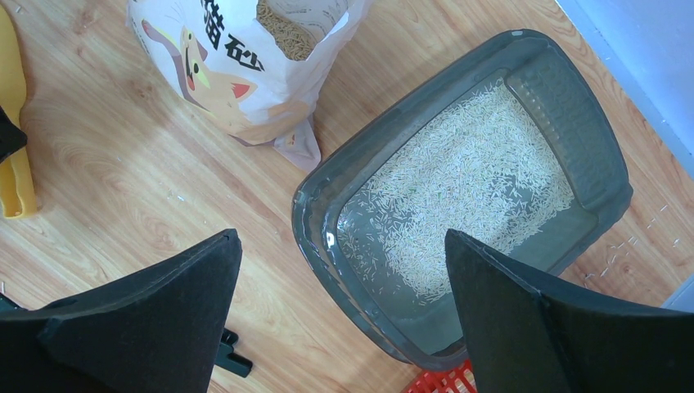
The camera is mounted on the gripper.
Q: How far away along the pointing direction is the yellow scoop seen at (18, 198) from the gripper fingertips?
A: 14.8 cm
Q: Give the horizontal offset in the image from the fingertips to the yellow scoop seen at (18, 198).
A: Left: 33.7 cm
